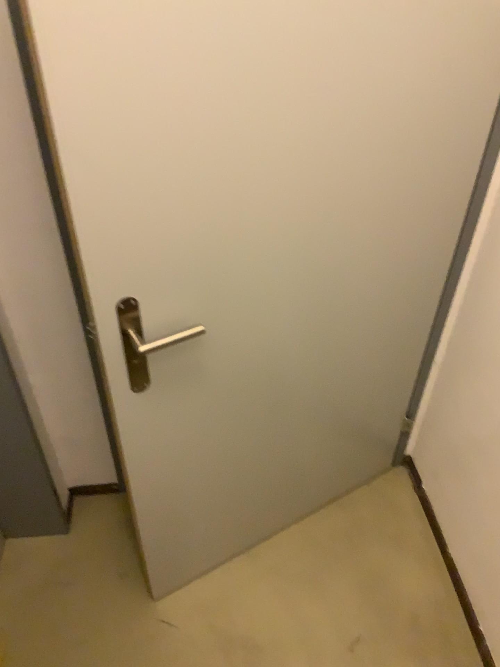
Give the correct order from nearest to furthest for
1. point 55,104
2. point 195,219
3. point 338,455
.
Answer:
point 55,104 → point 195,219 → point 338,455

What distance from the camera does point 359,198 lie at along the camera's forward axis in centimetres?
113

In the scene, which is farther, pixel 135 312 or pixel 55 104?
pixel 135 312

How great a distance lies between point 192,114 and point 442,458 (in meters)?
1.30

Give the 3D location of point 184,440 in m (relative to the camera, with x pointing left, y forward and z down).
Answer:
(0.15, 1.28, 0.26)

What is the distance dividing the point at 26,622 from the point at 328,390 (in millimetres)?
1074

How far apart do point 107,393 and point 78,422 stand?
66cm

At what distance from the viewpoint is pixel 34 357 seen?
1.48 metres

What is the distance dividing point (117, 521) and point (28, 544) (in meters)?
0.28

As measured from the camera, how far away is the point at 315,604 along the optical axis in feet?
5.34

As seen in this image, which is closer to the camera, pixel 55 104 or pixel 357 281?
pixel 55 104

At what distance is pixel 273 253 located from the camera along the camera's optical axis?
109cm

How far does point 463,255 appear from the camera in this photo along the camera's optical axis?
143 centimetres

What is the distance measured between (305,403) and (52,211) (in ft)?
2.54

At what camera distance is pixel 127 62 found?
2.43 ft

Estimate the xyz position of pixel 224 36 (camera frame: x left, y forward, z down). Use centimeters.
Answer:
(4, 79, -41)

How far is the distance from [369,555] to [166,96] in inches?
59.2

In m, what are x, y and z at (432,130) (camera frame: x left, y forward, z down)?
(-0.37, 1.13, -0.40)

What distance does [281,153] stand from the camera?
3.16 feet

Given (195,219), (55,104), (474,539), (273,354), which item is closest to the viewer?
(55,104)

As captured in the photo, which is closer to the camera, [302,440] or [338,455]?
[302,440]

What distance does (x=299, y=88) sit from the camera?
0.90 m

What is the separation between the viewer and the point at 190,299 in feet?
3.43
